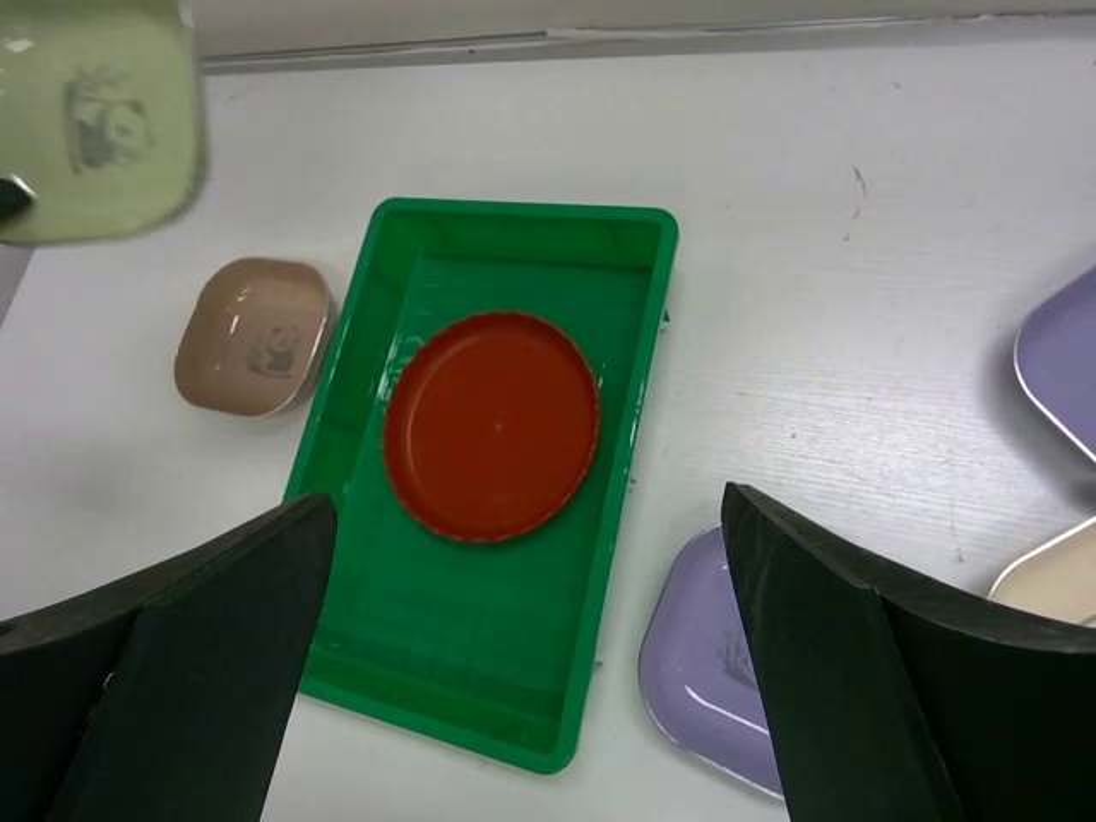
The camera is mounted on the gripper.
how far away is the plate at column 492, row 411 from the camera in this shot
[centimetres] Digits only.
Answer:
51.6
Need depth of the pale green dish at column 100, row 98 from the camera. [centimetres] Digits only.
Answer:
37.2
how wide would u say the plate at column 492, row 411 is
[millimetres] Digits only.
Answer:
166
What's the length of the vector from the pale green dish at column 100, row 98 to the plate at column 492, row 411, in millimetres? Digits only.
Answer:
305
